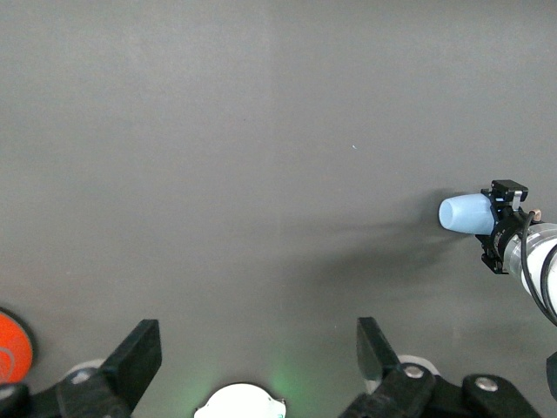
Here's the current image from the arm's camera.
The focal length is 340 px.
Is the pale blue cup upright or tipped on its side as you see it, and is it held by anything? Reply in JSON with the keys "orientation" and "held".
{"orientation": "tipped on its side", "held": true}
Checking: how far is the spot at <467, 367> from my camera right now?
Close to 722 millimeters.
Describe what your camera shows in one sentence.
Over a plain grey surface, a robot arm at the right grips a light blue cup, while black gripper parts, a round orange object and a white rounded object show along the left and bottom edges.
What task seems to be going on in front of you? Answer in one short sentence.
Another robot arm seems to be moving or handing over a light blue cup.
